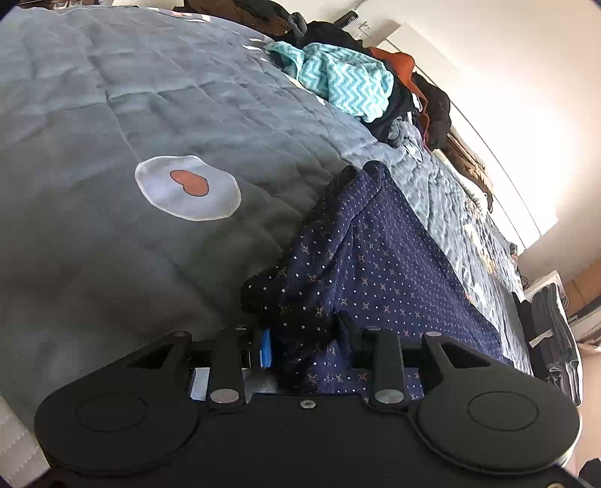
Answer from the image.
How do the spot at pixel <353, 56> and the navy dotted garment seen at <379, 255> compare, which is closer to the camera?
The navy dotted garment seen at <379, 255>.
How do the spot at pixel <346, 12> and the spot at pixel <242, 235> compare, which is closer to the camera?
The spot at pixel <242, 235>.
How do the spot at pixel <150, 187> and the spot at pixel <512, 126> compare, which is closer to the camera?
The spot at pixel <150, 187>.
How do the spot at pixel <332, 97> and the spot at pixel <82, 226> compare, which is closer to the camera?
The spot at pixel <82, 226>.
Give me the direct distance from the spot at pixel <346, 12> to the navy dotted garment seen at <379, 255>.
201.1 centimeters.
